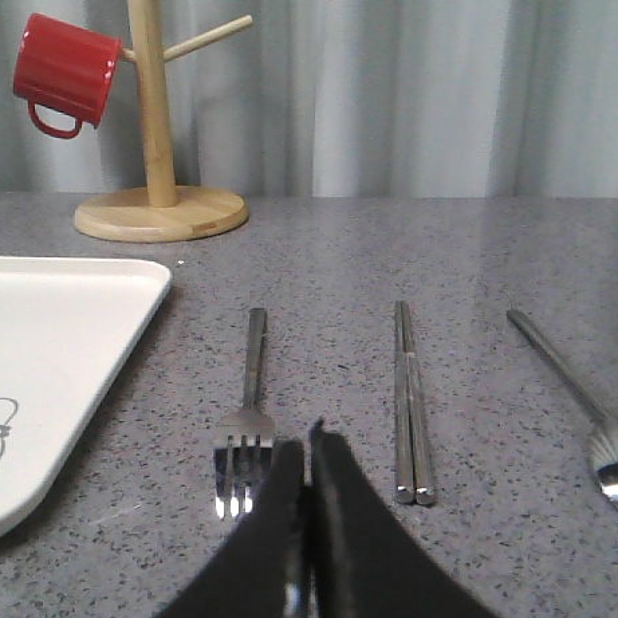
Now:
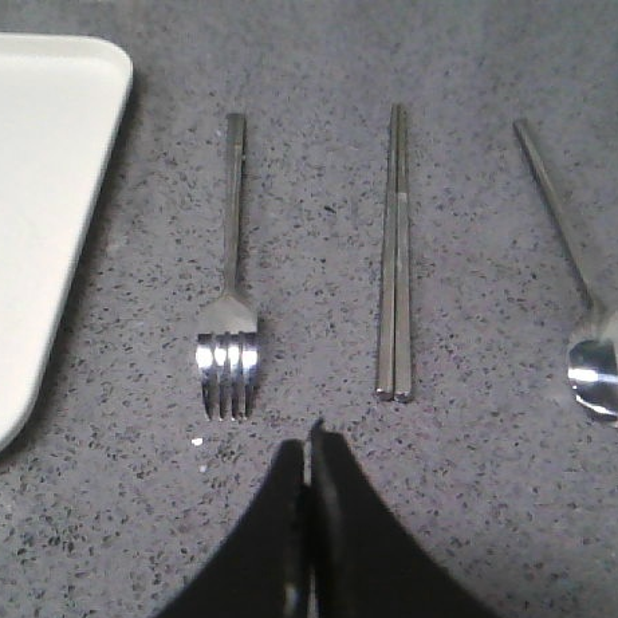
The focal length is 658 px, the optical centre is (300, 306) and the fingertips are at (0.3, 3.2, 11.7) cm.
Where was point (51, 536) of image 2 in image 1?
out of view
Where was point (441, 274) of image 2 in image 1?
[454, 410]
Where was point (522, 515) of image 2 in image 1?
[571, 604]
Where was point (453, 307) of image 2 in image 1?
[470, 433]
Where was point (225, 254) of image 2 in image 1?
[245, 393]
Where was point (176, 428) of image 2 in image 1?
[186, 526]
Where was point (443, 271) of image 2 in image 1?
[455, 408]
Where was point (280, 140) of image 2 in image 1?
[297, 324]
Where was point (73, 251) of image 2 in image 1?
[98, 390]
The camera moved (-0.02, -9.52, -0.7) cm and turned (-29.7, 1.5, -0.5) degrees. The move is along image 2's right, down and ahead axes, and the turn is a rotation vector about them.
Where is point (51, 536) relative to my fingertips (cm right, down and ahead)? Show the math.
Same point in image 1: out of view, so can't triangulate
Estimated depth ≈ 22.5 cm
Right of the camera = (x - centre x) * depth / focal length = (51 - 300) * 22.5 / 658 = -8.5 cm
Down from the camera = (y - centre y) * depth / focal length = (536 - 306) * 22.5 / 658 = 7.9 cm
From the fingertips = (right, down, depth) - fingertips = (-8.5, 7.9, 22.5) - (0.3, 3.2, 11.7) = (-8.8, 4.7, 10.8) cm
Between the fingers? no
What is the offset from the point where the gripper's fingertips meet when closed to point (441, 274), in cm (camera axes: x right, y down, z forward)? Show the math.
Same point in image 1: (454, 410)
Lens distortion: small
With the camera's turn undone = (454, 410) rotated by (29.7, -1.5, 0.5) degrees = (444, 59)
Parallax in y = 59 - 274 = -215 px
Pixels from centre = 59 - 306 = -247 px
Depth = (focal length * move down - pixels from centre * move ahead) / parallax = (658 * (-9.52) - (-247) * (-0.7)) / (-215) = (-6264.16 - 172.9) / (-215) = -6437.06 / (-215) = 29.9 cm
Right of the camera = (x - centre x) * depth / focal length = (441 - 300) * 29.9 / 658 = 6.4 cm
Down from the camera = (y - centre y) * depth / focal length = (274 - 306) * 29.9 / 658 = -1.5 cm
From the fingertips = (right, down, depth) - fingertips = (6.4, -1.5, 29.9) - (0.3, 3.2, 11.7) = (6.1, -4.7, 18.2) cm
Between the fingers? no
